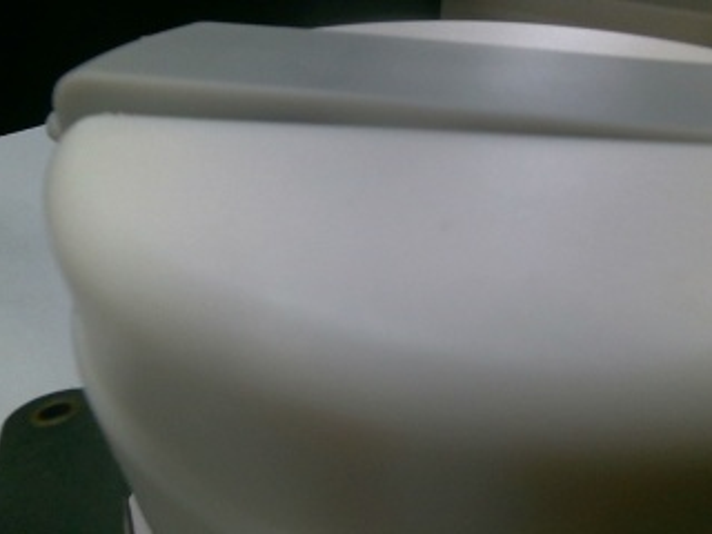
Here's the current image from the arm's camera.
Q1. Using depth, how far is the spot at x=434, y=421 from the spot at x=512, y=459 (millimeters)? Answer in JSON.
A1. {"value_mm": 8}

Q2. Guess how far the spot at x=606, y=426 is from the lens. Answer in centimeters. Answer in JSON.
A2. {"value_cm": 4.5}

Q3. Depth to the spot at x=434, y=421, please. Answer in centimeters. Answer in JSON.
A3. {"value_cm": 4.5}

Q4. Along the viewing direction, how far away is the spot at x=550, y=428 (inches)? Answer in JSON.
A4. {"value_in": 1.8}

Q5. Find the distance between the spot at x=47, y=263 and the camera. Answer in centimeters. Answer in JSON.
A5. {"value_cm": 24.7}

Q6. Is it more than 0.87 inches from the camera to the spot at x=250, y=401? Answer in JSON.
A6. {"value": true}

